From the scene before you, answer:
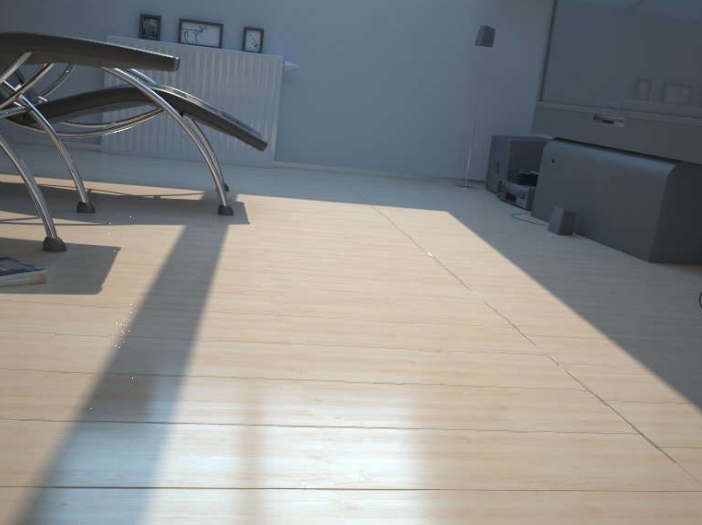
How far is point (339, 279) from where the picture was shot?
2837mm

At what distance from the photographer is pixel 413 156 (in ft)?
20.4

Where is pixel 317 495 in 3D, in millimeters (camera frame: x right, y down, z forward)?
(-54, 384, 1359)

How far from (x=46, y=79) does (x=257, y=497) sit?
16.5 ft

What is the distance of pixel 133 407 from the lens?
162 centimetres

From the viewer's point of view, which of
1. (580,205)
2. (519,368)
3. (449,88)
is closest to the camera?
(519,368)

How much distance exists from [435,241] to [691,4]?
160 centimetres

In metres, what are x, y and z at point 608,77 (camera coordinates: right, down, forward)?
(1.37, -0.99, 4.31)

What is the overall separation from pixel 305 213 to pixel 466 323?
6.00ft

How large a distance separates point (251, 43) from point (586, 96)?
8.09 ft

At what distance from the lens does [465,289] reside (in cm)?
289

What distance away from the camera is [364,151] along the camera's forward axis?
20.2 ft

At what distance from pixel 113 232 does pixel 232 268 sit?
64cm

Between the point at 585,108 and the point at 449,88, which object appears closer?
the point at 585,108

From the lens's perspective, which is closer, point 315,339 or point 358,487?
point 358,487

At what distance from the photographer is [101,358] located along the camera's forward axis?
1.86 metres

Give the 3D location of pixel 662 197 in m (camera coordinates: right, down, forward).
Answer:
(1.45, -0.30, 3.76)

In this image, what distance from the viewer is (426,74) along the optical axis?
20.0 feet

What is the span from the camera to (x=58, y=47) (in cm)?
271

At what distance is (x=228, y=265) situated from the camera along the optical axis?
9.39 ft

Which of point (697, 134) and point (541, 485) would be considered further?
point (697, 134)

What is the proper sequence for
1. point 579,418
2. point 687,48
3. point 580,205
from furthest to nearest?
point 580,205
point 687,48
point 579,418

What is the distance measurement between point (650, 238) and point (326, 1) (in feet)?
10.2
